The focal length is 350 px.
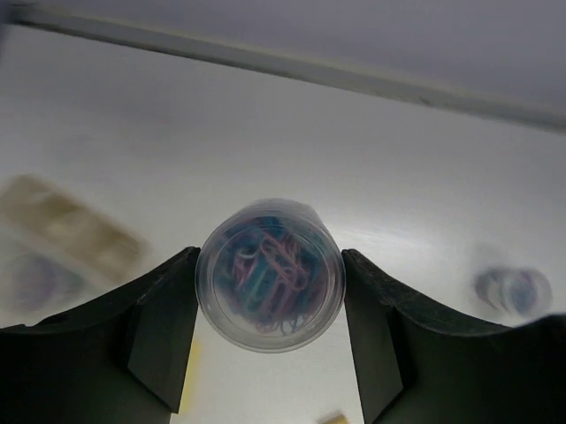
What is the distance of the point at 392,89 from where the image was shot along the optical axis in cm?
49.8

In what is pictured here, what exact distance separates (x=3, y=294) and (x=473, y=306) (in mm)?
530

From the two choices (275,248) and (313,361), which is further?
(313,361)

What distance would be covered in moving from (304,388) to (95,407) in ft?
1.206

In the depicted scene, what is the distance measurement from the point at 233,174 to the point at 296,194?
0.084m

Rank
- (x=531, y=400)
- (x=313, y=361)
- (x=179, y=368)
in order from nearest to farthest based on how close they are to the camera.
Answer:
(x=531, y=400), (x=179, y=368), (x=313, y=361)

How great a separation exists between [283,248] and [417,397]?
0.233 feet

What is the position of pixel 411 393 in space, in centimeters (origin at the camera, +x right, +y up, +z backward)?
(2.6, -3.6, -6.9)

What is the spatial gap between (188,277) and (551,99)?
608 millimetres

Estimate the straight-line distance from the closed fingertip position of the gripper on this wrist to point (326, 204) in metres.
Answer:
0.299

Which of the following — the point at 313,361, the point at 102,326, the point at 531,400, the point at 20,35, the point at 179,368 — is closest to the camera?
the point at 531,400

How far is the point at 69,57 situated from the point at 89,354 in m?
0.499

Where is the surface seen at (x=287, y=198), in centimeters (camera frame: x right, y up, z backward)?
(0.3, 2.4, -43.6)

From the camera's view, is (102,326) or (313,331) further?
(313,331)

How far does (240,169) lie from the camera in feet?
1.430

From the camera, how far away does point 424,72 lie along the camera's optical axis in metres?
0.490

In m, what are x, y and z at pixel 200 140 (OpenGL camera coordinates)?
(-0.108, 0.096, -0.437)

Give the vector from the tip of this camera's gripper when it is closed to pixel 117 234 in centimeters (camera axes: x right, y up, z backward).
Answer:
(-14.1, 0.1, -15.1)

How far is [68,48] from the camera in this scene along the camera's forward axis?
1.442 ft

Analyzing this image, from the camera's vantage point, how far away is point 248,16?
430 mm

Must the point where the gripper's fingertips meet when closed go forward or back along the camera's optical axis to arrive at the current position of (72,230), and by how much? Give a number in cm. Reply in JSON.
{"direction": "forward", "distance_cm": 13.3}

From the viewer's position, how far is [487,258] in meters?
0.454

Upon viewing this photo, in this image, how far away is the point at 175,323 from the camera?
11.2 cm

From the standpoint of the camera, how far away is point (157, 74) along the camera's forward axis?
17.60 inches

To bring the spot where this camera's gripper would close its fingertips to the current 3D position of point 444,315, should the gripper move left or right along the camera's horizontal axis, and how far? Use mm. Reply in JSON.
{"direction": "right", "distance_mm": 40}

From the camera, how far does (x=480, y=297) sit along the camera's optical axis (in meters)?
0.443

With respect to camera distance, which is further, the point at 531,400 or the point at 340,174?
the point at 340,174
